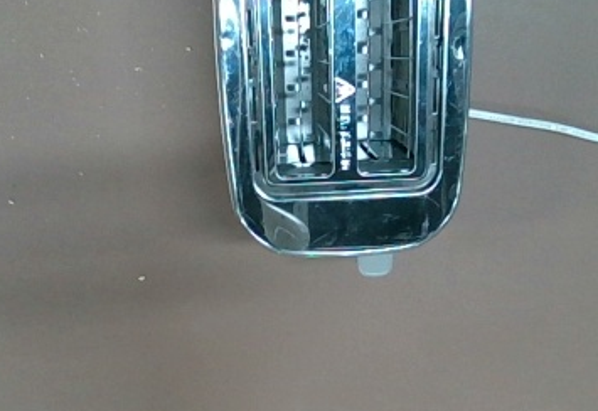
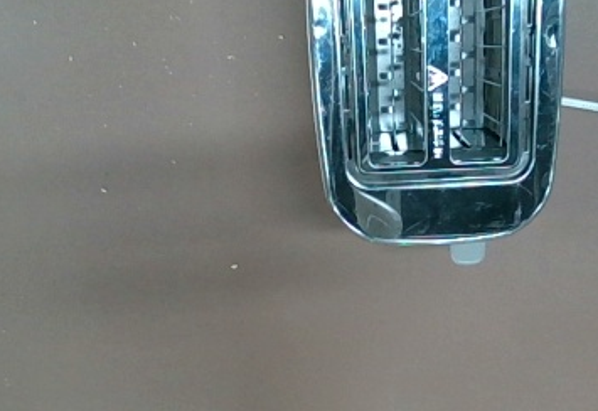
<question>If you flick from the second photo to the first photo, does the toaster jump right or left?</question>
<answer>left</answer>
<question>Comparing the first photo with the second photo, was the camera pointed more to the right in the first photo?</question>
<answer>yes</answer>
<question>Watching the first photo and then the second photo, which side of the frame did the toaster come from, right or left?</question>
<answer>left</answer>
